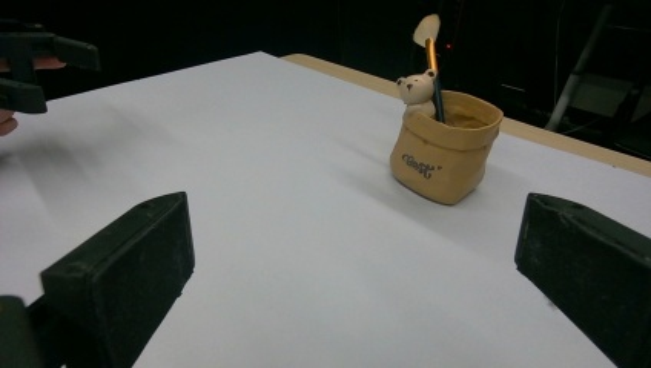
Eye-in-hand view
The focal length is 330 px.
1. For this image, is the spot at pixel (x=188, y=180) less than 19 cm away from the camera? Write 1 for yes and 0 for no.
0
2. For this image, is the spot at pixel (x=16, y=276) less than 50 cm away from the camera? Write 1 for yes and 0 for no.
1
3. For this image, is the spot at pixel (x=177, y=40) less than 200 cm away from the camera? Write 1 for yes and 0 for no.
1
4. For this image, is the spot at pixel (x=518, y=91) less than 90 cm away from the camera? Write 1 for yes and 0 for no.
0
5. For this image, is the spot at pixel (x=320, y=48) less than 390 cm away from the camera? Write 1 for yes and 0 for no.
1
6. For this image, is the spot at pixel (x=281, y=249) less than 50 cm away from the camera? Write 1 for yes and 0 for no.
1
7. What's the camera depth reading for the spot at pixel (x=97, y=186) in centimeters? Round it.
32 cm
8. If you stretched a string from the spot at pixel (x=320, y=48) straight to the spot at pixel (x=97, y=186), how long would it be in centimeters? Round it.
143 cm
